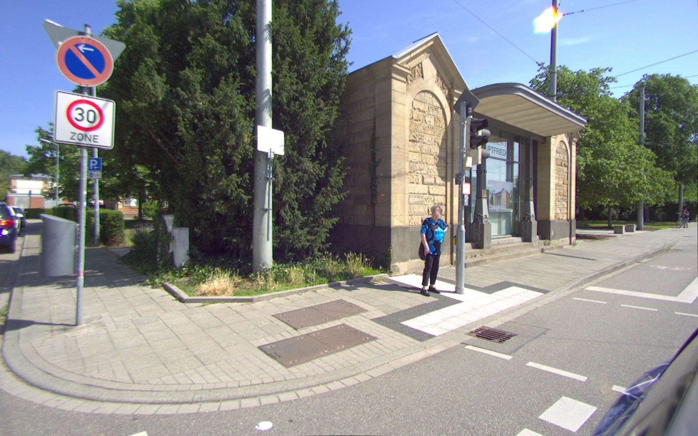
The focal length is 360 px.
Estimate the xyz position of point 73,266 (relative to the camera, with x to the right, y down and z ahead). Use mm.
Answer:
(-5828, 1088, 7776)

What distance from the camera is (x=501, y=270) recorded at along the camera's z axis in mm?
8524

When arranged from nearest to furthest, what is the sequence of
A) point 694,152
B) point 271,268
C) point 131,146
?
point 271,268
point 131,146
point 694,152

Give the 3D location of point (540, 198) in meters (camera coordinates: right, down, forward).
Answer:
(7.27, -0.54, 13.41)

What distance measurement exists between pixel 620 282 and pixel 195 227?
9256mm

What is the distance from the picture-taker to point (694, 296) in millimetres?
6423

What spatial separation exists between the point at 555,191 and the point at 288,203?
459 inches

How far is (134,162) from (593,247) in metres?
15.3

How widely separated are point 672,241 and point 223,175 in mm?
20892

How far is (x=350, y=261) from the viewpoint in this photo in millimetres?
7629

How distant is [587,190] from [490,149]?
37.8 feet

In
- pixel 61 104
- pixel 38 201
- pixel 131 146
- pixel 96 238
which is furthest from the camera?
pixel 38 201

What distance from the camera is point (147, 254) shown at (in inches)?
250

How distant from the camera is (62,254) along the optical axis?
30.9ft

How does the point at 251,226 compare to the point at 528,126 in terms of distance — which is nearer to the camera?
the point at 251,226

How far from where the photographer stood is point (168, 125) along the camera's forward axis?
5977 mm

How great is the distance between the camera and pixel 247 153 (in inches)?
264

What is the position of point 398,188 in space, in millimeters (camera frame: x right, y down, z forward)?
(1193, -551, 7954)

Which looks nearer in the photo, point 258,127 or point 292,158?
point 258,127

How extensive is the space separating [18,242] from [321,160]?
39.5 feet

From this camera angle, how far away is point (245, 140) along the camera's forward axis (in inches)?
249

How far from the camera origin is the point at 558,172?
46.6 ft

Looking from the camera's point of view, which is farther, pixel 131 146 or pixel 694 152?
pixel 694 152
